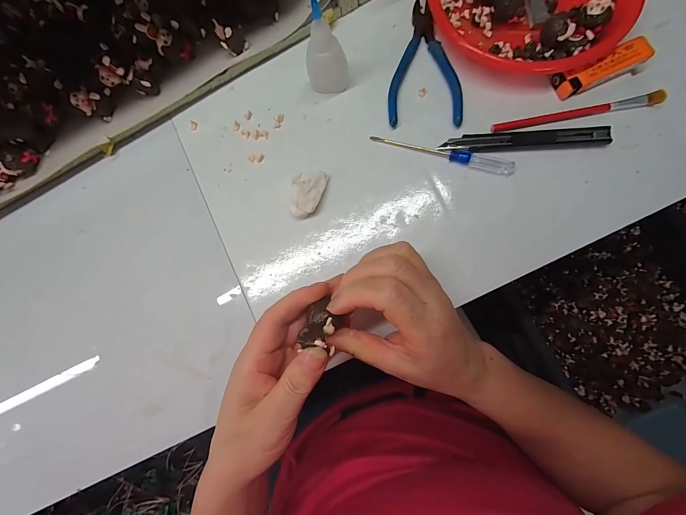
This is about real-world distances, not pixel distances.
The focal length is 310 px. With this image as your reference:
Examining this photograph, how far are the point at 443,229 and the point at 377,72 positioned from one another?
16.3 cm

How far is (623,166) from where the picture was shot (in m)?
0.263

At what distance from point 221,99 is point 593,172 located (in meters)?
0.346

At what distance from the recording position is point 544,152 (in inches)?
10.45

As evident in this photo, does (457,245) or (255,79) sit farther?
(255,79)

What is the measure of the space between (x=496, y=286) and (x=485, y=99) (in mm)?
172

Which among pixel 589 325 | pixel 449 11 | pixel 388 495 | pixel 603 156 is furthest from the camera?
pixel 589 325

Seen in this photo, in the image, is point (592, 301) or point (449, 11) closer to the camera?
point (449, 11)

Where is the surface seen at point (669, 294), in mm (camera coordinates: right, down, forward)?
(706, 79, 666)

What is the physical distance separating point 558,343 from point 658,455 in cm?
49.6

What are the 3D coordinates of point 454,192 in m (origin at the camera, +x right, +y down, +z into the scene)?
(0.100, -0.058, 0.275)

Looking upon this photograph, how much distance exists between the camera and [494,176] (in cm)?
27.3

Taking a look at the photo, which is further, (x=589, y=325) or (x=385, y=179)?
(x=589, y=325)

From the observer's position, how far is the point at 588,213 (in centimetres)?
26.1

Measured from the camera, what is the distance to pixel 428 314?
0.625 ft

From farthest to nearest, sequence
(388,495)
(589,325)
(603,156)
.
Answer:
(589,325)
(603,156)
(388,495)

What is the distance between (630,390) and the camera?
65.5cm

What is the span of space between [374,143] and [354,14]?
0.134 metres

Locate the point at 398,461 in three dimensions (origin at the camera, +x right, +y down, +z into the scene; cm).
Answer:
(4.5, 16.8, 25.3)

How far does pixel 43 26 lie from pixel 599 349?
0.989 metres

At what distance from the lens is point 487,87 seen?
0.287 meters

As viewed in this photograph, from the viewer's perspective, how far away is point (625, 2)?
0.863 ft

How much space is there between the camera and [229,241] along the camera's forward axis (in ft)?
0.941
